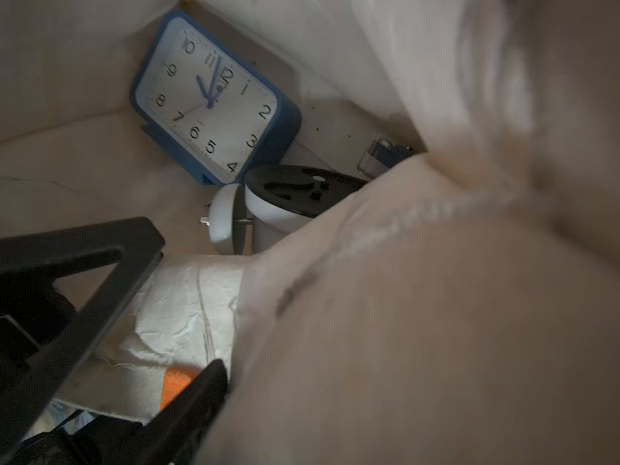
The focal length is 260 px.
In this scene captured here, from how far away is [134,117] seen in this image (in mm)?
270

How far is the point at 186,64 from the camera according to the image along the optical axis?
0.258 meters

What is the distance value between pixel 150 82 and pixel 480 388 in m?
0.334

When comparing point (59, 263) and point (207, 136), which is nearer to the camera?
point (59, 263)

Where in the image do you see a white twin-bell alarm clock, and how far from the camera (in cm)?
[274,217], 14.9 cm

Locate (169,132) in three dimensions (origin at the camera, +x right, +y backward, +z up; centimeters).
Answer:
(-13.8, -27.2, 9.3)

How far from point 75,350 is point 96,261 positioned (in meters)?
0.032

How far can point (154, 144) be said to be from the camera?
0.916 feet

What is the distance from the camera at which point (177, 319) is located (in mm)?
129

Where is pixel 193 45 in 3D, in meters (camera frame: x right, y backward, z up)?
(-0.108, -0.253, 0.163)

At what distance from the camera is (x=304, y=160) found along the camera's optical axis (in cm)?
25.7

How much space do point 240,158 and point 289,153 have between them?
0.047m

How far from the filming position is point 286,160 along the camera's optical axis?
0.263 m

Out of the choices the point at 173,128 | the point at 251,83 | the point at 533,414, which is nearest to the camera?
the point at 533,414

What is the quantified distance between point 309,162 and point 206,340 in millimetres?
178

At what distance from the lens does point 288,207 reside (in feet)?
0.491

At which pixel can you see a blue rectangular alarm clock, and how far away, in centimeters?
[217,104], 25.3 centimeters

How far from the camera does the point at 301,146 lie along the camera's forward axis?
0.842 ft

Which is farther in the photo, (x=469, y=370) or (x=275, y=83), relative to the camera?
(x=275, y=83)
